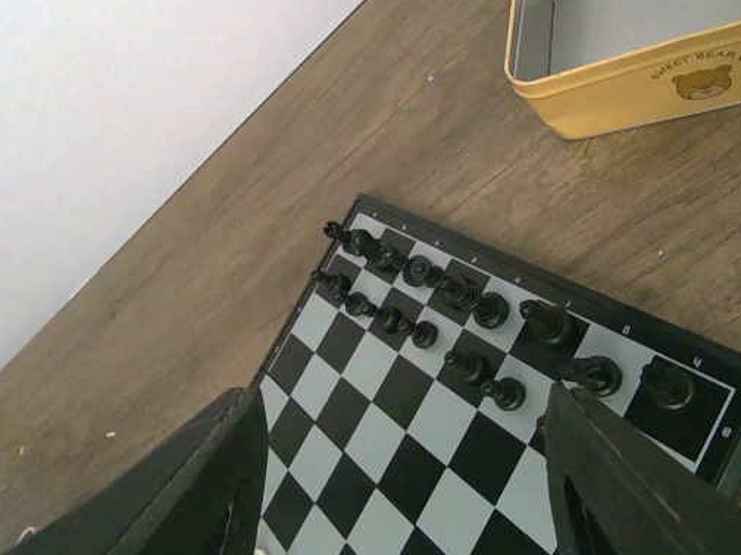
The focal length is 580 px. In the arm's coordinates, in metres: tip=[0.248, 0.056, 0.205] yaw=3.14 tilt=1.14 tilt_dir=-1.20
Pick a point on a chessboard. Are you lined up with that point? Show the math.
Chessboard: at (413, 438)
Spot straight below the gripper: (711, 518)
Offset right in the image ≈ -0.131 m
Offset up in the image ≈ 0.044 m
Image right, in the arm's axes = (cos(yaw), sin(yaw)) = (cos(3.14), sin(3.14)) = (-1.000, 0.002)
Image up, in the arm's axes = (-sin(yaw), cos(yaw)) = (-0.002, -1.000)
Move = offset right · image right + offset up · image up = -0.131 · (-1.000, 0.002) + 0.044 · (-0.002, -1.000) = (0.131, -0.044) m
Target = tip + move = (0.248, 0.056) + (0.131, -0.044) = (0.379, 0.012) m
Length of the move = √(0.131² + (-0.044)²) = 0.138 m
Lined up (within 0.02 m)? 0.138 ≥ 0.02, so no
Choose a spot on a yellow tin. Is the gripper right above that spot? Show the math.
Yellow tin: at (693, 85)
Spot straight below the gripper: (711, 518)
Offset right in the image ≈ 0.048 m (measured parallel to the ground, though from here the point appears left of the landing spot)
Offset up in the image ≈ 0.185 m
Image right, in the arm's axes = (cos(yaw), sin(yaw)) = (cos(3.14), sin(3.14)) = (-1.000, 0.002)
Image up, in the arm's axes = (-sin(yaw), cos(yaw)) = (-0.002, -1.000)
Move = offset right · image right + offset up · image up = 0.048 · (-1.000, 0.002) + 0.185 · (-0.002, -1.000) = (-0.048, -0.185) m
Target = tip + move = (0.248, 0.056) + (-0.048, -0.185) = (0.200, -0.129) m
Length of the move = √((-0.048)² + (-0.185)²) = 0.191 m
Lined up (within 0.02 m)? 0.191 ≥ 0.02, so no
